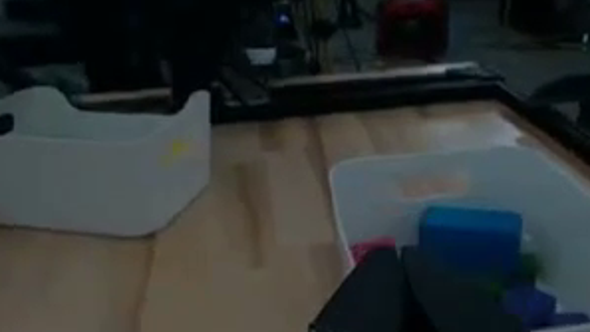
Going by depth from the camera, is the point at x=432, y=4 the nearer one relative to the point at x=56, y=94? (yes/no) No
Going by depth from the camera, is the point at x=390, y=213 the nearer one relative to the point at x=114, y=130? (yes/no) Yes
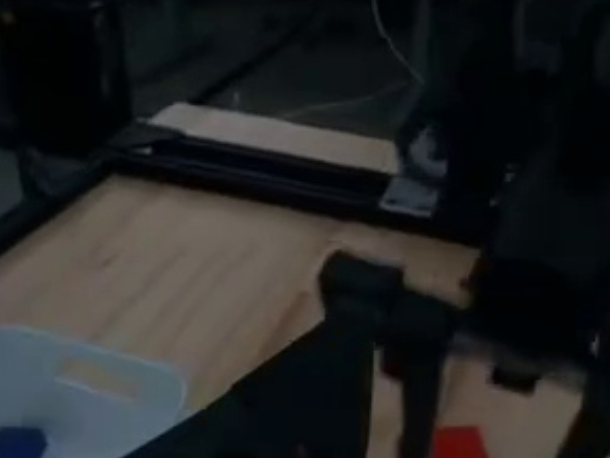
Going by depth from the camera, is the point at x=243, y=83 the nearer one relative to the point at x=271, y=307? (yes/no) No
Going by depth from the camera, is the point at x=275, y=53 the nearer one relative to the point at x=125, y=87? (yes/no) No
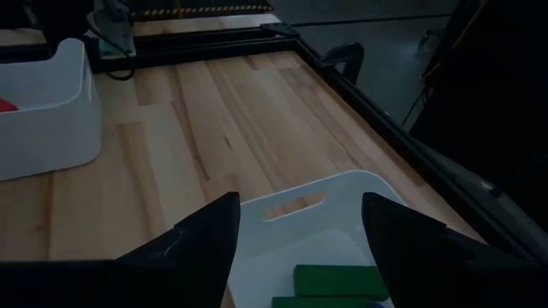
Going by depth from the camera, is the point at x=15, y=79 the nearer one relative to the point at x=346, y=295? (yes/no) No
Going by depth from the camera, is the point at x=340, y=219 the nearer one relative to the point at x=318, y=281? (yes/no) No
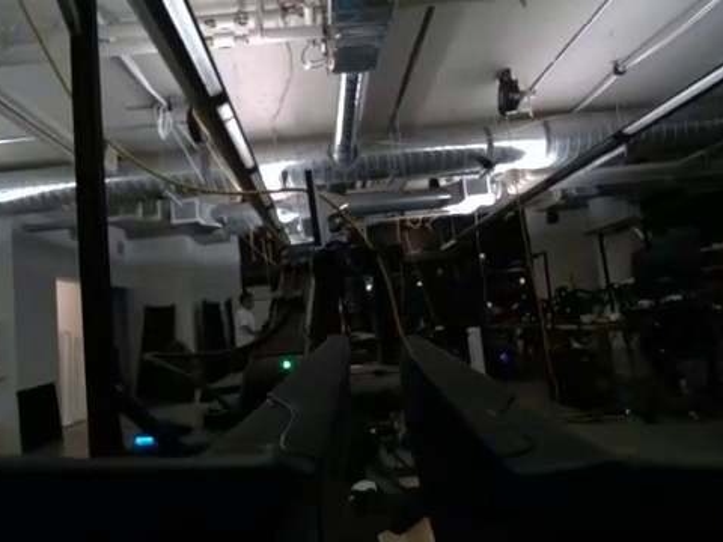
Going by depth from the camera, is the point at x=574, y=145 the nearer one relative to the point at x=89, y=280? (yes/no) No
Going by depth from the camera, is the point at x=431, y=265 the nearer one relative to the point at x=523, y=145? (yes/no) No
